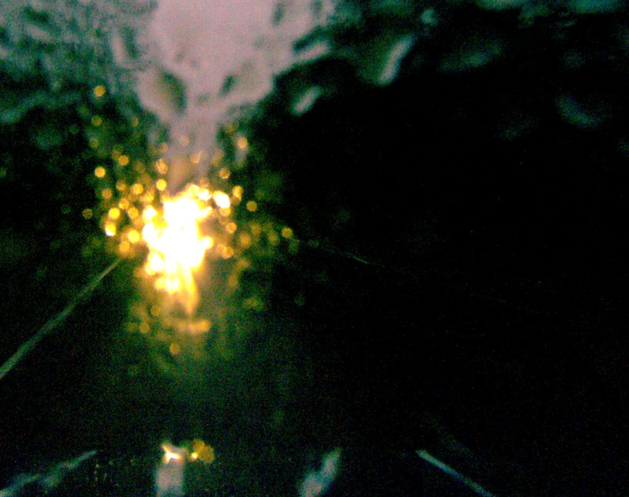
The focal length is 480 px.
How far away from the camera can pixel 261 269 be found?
38.8ft

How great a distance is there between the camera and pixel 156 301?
26.1 feet

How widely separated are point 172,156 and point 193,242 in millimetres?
56811

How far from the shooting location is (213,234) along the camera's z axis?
941 inches

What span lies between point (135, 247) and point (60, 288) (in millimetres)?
8283

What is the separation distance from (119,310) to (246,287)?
283 cm

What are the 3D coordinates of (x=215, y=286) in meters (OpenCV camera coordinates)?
(-1.88, 0.78, 9.39)

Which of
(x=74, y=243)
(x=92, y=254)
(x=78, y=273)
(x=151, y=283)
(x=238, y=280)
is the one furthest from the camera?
(x=74, y=243)

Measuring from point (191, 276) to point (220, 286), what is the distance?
1.43 m

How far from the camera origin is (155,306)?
7.53 metres

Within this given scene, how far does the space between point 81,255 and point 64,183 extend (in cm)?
2522

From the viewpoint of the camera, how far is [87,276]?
10.5 m

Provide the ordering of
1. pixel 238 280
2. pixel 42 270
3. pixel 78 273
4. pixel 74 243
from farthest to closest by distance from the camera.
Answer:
pixel 74 243 → pixel 42 270 → pixel 78 273 → pixel 238 280

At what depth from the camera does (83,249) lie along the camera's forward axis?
1762 cm

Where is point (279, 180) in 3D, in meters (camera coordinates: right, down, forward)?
(-4.28, -8.84, 63.33)

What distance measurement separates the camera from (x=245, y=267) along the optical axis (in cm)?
1214

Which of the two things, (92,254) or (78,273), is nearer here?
(78,273)

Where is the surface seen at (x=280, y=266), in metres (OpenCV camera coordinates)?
(-0.82, 0.48, 12.66)

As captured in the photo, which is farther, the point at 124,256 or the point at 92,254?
the point at 92,254

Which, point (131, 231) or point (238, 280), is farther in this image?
point (131, 231)

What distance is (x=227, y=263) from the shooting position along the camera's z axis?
13.1 meters

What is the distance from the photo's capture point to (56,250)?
1769cm

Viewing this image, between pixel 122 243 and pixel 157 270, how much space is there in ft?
31.9
